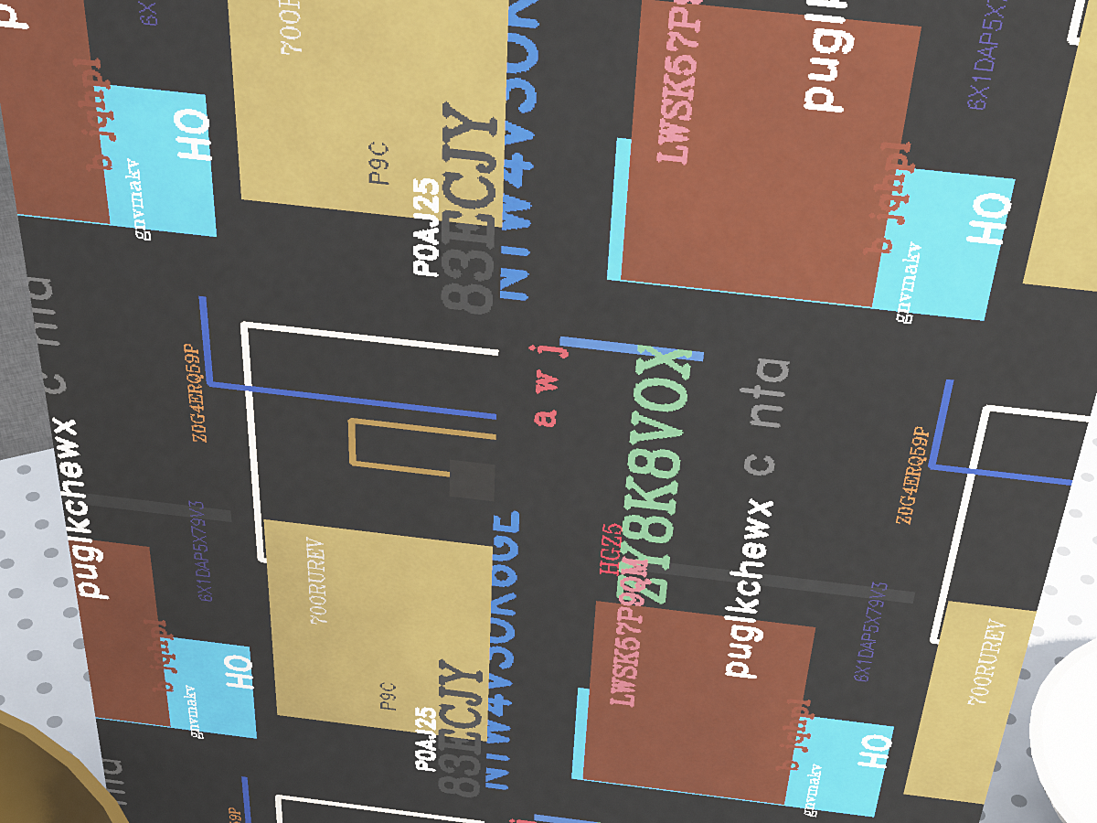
What's the camera depth reading for the point at x=1014, y=534?
Answer:
Its depth is about 0.381 metres.
Which lies at a shorter distance from the camera: the point at x=728, y=447 or the point at x=21, y=733?
Answer:
It's the point at x=728, y=447.
How long would a straight line from the point at x=21, y=733 to the point at x=718, y=668 be?
Answer:
Approximately 0.153 metres.
What's the camera's distance to the point at x=218, y=422?
Answer:
About 0.389 metres from the camera.
From this vantage point, how far off is the point at x=1059, y=614?
Answer:
Close to 0.561 metres.
Measure how far the point at x=1014, y=534 and the point at x=728, y=447 are from each other.
Answer:
They're about 0.055 metres apart.
Give the depth of the point at x=718, y=668 relative to the camera.
Answer:
Close to 0.414 metres.
